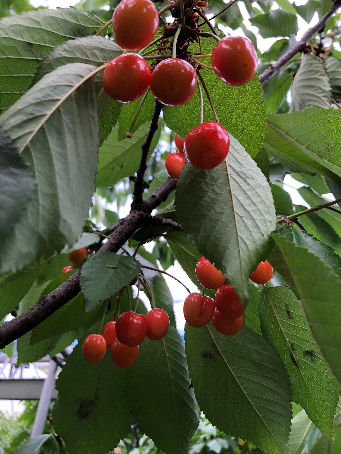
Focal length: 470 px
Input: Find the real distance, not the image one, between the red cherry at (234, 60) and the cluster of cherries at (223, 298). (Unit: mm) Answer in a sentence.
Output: It's about 122 mm.
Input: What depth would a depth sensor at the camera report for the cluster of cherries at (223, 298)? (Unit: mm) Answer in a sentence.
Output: The camera is 254 mm from the cluster of cherries at (223, 298).
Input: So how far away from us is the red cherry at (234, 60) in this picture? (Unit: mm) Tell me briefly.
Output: Estimated at 203 mm.
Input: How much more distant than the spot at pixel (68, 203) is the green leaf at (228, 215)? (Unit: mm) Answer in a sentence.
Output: Depth difference is 36 mm.
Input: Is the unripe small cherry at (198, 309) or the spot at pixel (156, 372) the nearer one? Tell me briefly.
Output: The unripe small cherry at (198, 309).
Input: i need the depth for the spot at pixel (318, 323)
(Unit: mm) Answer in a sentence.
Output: I'd estimate 205 mm.
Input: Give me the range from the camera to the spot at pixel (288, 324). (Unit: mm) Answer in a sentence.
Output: That's 295 mm.
